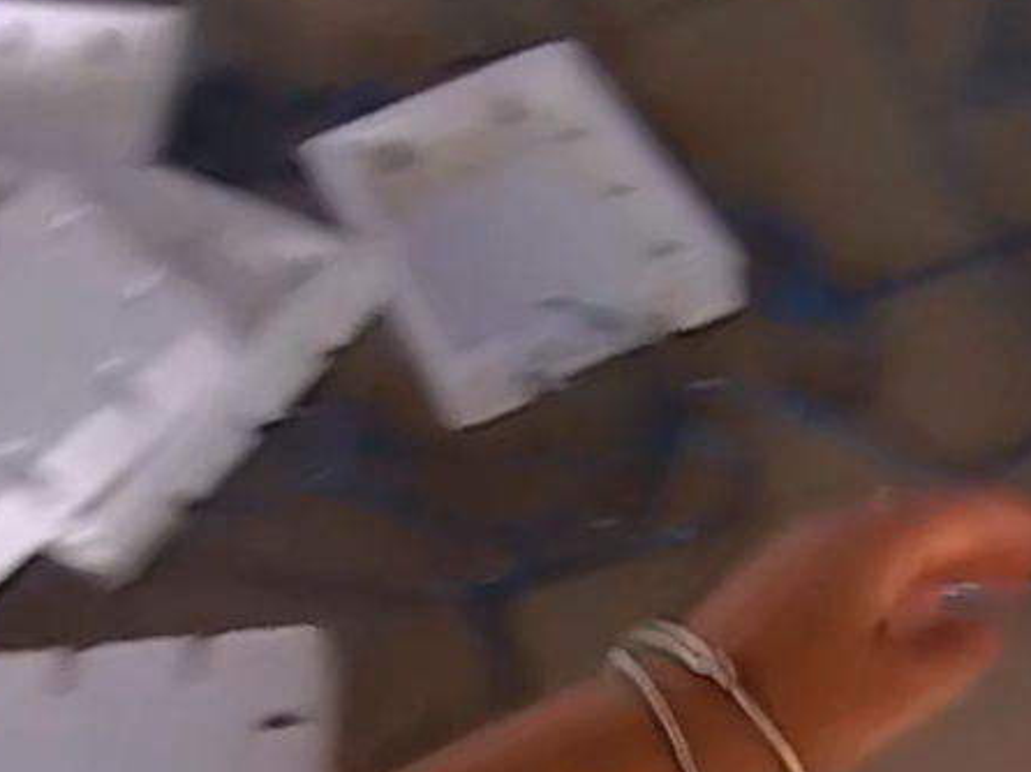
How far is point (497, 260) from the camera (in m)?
1.170
